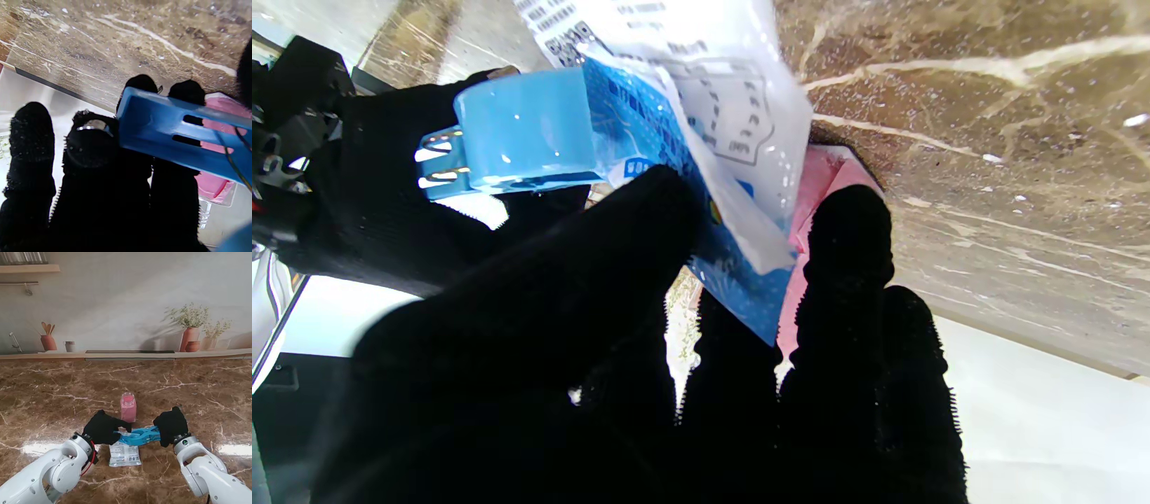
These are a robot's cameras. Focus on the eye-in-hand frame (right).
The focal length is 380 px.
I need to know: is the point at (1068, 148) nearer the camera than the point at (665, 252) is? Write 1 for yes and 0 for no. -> 0
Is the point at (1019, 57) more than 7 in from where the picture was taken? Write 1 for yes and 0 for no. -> 0
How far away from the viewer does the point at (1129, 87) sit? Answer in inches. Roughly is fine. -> The point at (1129, 87) sits about 4 in away.
